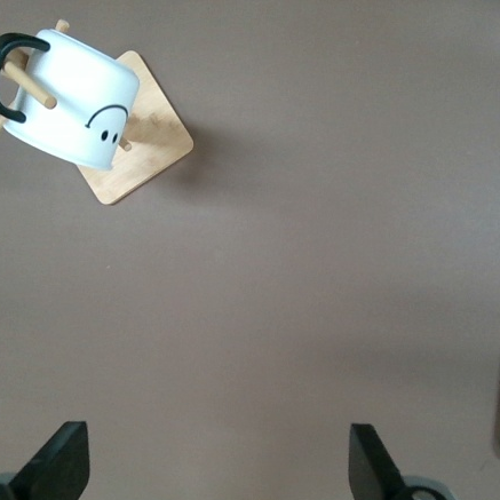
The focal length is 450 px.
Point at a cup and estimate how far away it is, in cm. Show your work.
Pixel: (95, 88)
Edge pixels: (34, 146), (76, 41)
Size in the image = √((76 - 34)² + (146 - 41)²) = 113 px
True size ≈ 8.8 cm
Distance from the camera = focal length · true size / size in the image = 450 · 8.8 / 113 = 35.0 cm
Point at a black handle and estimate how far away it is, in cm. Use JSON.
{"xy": [6, 42], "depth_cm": 31.6}
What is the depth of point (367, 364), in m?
0.644
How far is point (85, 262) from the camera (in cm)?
66.0
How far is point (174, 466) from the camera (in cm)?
68.5
